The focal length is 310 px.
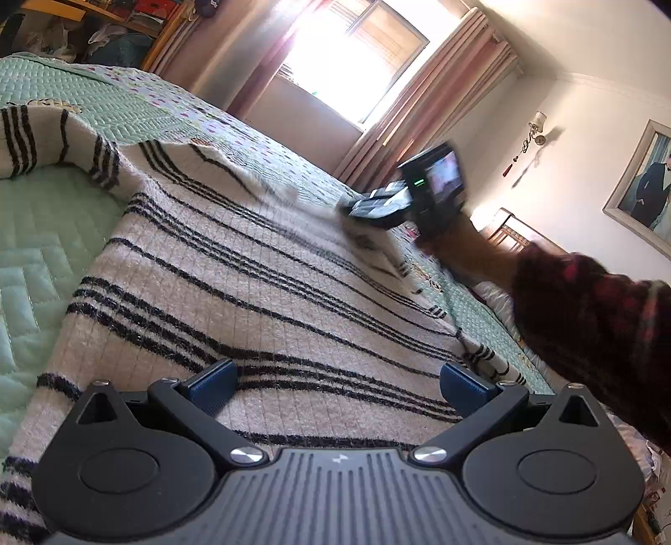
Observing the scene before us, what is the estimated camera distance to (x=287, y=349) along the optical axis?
174mm

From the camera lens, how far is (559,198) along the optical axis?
161.1 cm

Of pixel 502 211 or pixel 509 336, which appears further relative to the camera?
pixel 502 211

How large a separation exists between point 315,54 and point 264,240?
8.768ft

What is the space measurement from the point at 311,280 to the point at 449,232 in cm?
18.8

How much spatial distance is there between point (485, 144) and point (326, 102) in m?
1.381

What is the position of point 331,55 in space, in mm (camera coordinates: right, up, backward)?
(-76, 2053, -2177)

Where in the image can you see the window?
(357, 63)

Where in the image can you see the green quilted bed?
[38, 235]

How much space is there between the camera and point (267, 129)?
1976mm

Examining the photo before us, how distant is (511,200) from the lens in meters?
1.940

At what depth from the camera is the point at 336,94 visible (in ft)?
7.513

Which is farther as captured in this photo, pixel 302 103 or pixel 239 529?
pixel 302 103

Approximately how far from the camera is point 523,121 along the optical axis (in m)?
2.003

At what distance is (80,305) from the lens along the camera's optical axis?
0.313 ft

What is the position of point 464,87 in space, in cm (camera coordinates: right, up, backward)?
(101.5, 165.6, -201.7)

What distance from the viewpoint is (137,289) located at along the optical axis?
12.8 cm

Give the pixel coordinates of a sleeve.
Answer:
[46, 138]

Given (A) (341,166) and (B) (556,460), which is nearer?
(B) (556,460)

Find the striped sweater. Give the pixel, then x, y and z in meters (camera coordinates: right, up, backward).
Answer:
[235,294], at (-0.063, -0.002, -0.181)

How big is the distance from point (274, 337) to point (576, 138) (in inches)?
97.04
